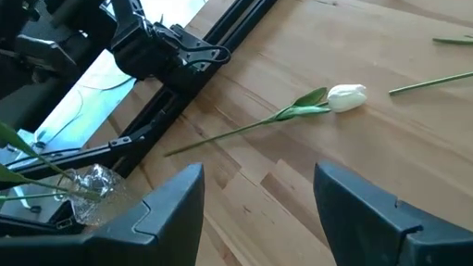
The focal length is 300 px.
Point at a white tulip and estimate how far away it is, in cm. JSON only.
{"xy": [347, 96], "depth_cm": 37.4}
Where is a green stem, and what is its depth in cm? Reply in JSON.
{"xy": [465, 75], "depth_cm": 33.7}
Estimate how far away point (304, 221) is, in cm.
35.5
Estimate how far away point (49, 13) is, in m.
0.733
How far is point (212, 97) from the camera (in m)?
0.532
